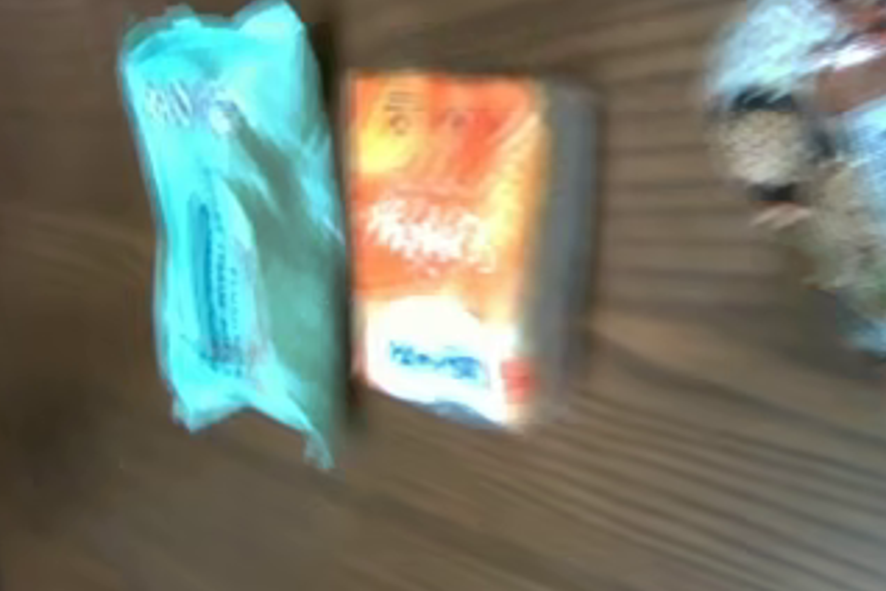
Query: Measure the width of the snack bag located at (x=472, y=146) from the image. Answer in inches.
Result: 2.0 in
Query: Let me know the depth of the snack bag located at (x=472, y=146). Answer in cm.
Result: 18.6 cm
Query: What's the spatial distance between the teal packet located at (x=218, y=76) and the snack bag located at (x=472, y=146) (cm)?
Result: 9.0 cm
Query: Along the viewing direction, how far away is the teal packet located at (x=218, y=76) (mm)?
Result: 234 mm
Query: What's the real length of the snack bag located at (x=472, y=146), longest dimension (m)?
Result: 0.074 m
